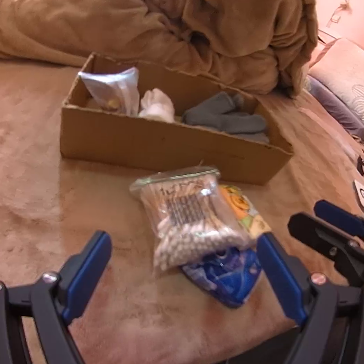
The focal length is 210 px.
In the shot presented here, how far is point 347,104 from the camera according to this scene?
0.858 m

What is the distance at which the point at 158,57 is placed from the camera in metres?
0.367

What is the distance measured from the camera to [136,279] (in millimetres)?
154

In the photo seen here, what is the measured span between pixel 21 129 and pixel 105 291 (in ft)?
0.646

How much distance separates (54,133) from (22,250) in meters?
0.133

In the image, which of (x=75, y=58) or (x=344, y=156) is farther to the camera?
(x=344, y=156)

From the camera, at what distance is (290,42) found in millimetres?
390

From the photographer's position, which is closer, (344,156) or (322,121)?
(344,156)

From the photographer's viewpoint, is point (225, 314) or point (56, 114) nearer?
point (225, 314)

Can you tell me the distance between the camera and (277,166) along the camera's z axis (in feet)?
0.788

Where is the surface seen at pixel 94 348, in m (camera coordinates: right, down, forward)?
(-0.065, 0.123, 0.111)

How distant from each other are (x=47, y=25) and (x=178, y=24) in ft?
0.885

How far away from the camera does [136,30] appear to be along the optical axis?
30.6 cm

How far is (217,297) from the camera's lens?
0.161 meters

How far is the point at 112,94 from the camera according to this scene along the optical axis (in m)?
0.185

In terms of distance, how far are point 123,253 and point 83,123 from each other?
0.365 ft

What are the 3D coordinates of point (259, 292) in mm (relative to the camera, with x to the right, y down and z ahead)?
(77, 110, 182)
